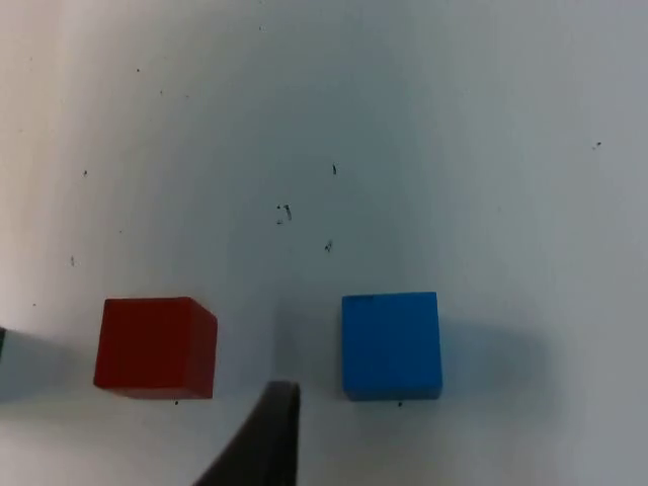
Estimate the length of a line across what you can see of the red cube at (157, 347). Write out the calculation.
True size ≈ 6.9 cm
Edge pixels: (98, 344), (216, 350)
Size in pixels = √((216 - 98)² + (350 - 344)²) = 118 px
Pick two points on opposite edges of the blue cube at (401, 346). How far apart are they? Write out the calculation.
True size ≈ 5.1 cm
Edge pixels: (340, 350), (439, 345)
Size in pixels = √((439 - 340)² + (350 - 345)²) = 99 px
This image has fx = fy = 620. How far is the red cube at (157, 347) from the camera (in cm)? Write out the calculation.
Distance from the camera = focal length × true size / size in pixels = 620 × 6.9 / 118 = 36.3 cm
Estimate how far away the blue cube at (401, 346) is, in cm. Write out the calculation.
Distance from the camera = focal length × true size / size in pixels = 620 × 5.1 / 99 = 31.9 cm
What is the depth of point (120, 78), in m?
0.467
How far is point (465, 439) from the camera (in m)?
0.345
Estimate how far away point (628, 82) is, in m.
0.408
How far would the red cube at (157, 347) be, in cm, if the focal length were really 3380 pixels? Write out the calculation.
Distance from the camera = focal length × true size / size in pixels = 3380 × 6.9 / 118 = 197.6 cm
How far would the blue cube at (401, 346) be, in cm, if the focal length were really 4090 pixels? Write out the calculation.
Distance from the camera = focal length × true size / size in pixels = 4090 × 5.1 / 99 = 210.7 cm
